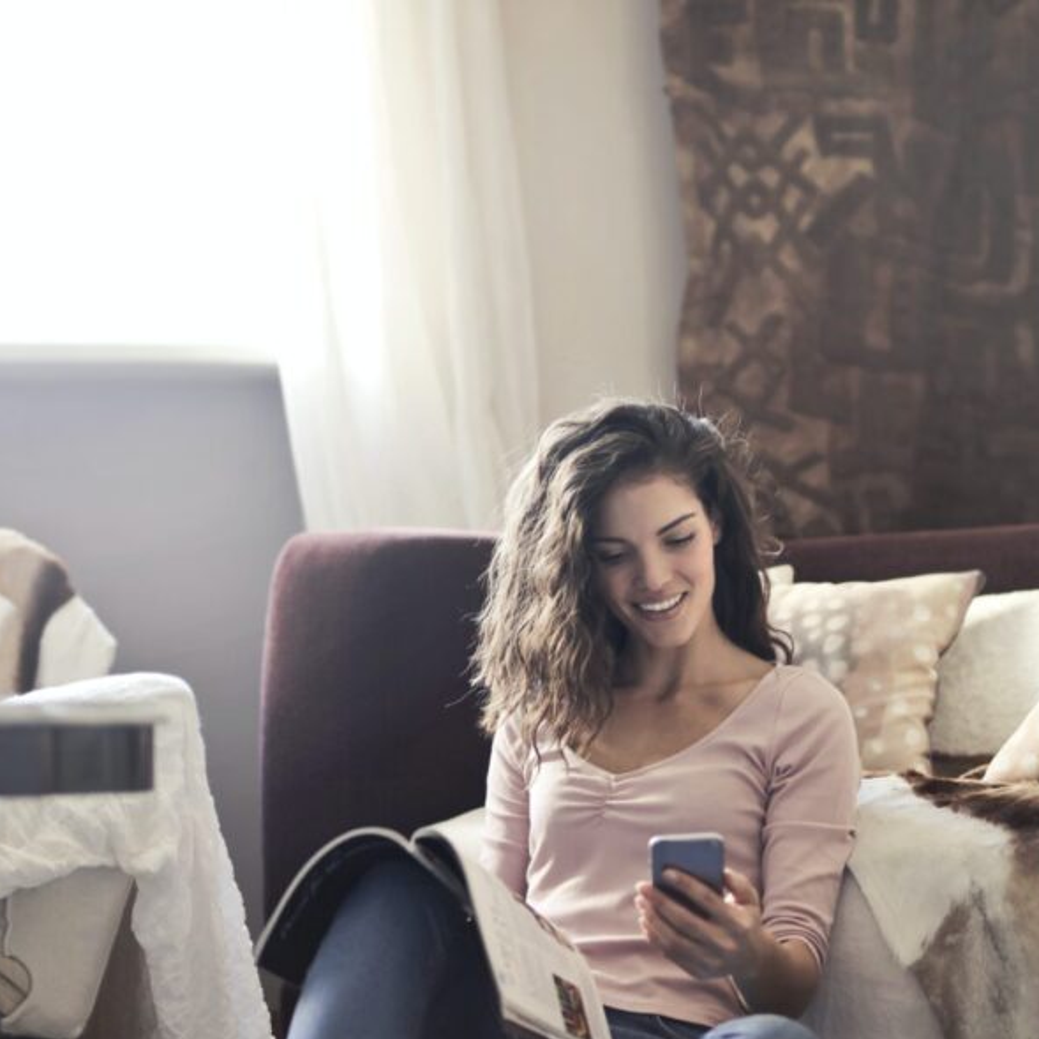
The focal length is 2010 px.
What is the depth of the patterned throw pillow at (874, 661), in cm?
247.1
